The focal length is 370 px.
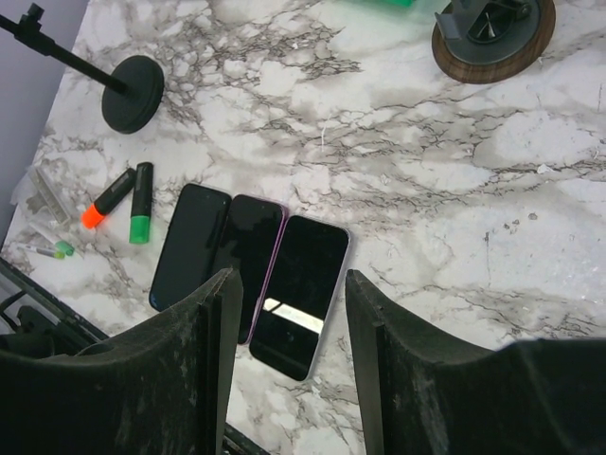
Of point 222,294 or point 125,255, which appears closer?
point 222,294

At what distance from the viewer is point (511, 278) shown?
0.278m

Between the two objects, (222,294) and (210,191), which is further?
(210,191)

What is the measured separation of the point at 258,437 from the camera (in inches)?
13.84

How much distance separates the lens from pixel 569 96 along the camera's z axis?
280 mm

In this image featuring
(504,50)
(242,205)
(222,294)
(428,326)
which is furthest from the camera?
(242,205)

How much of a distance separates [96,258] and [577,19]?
1.914 feet

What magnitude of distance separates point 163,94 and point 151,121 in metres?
0.041

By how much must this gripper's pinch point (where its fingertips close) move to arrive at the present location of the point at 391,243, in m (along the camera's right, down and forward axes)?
(0.080, -0.008, 0.175)

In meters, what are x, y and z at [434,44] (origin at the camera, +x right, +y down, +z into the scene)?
(0.116, -0.169, 0.334)

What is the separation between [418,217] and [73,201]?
1.661 ft

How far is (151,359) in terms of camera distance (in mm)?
66

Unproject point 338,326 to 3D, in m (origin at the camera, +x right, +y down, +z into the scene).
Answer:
(0.029, 0.087, 0.334)

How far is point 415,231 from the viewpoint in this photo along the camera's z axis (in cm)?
31.7

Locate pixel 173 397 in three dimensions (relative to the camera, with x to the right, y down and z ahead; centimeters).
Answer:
(-2.7, 3.4, 7.5)

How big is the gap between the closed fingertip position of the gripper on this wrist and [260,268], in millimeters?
225

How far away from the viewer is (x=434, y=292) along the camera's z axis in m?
0.301

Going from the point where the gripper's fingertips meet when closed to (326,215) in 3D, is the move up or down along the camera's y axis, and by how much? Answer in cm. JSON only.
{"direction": "up", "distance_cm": 3.3}

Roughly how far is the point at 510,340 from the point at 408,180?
150 mm

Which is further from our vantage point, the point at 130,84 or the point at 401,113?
the point at 130,84

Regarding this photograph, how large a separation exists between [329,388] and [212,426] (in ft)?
0.805

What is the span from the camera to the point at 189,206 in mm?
424

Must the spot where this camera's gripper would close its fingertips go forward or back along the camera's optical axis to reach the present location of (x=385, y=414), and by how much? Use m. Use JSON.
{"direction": "back", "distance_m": 0.076}

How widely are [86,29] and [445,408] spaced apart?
78.0cm

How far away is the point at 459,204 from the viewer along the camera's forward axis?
11.96 inches

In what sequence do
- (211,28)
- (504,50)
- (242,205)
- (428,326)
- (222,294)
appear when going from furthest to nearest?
(211,28)
(242,205)
(504,50)
(222,294)
(428,326)

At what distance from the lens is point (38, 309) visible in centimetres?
54.9
